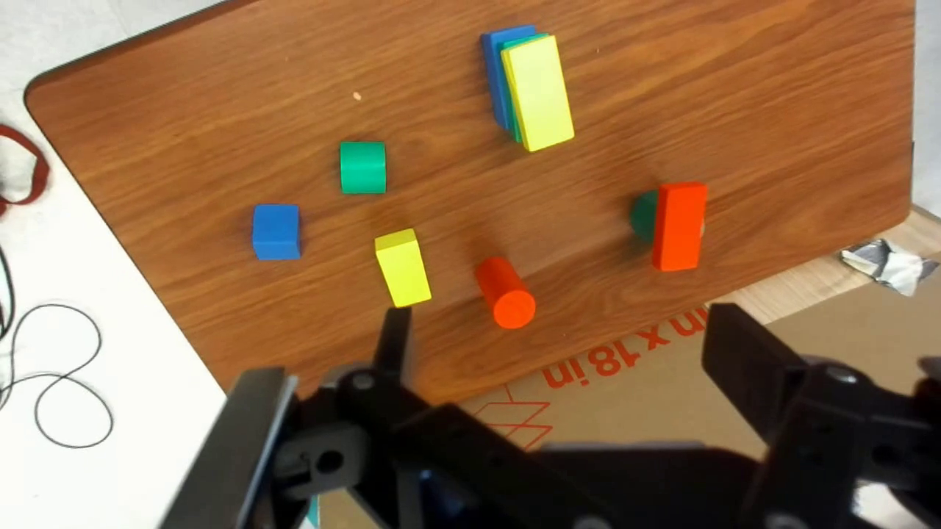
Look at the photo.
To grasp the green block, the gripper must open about 1.1 inches.
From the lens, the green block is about 13.7 inches away.
